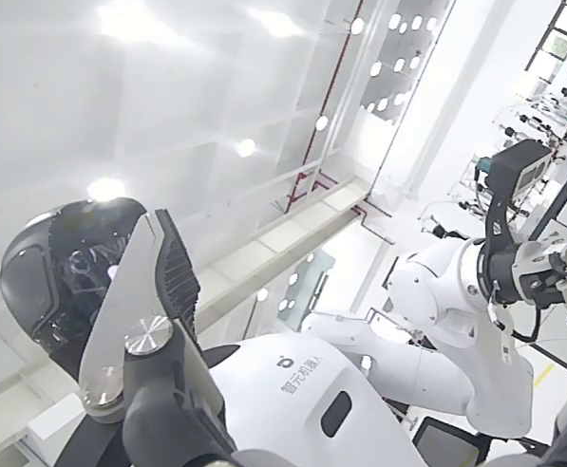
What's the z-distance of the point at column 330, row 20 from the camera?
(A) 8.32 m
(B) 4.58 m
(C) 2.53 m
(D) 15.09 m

(B)

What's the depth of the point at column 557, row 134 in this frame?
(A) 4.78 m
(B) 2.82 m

(A)

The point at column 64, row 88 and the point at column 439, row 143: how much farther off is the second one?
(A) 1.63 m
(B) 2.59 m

(B)

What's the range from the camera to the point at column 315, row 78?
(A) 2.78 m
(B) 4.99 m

(B)

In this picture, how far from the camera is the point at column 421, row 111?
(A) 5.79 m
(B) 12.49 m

(A)

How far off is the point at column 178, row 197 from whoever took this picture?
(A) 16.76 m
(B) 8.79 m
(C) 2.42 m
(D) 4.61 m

(D)

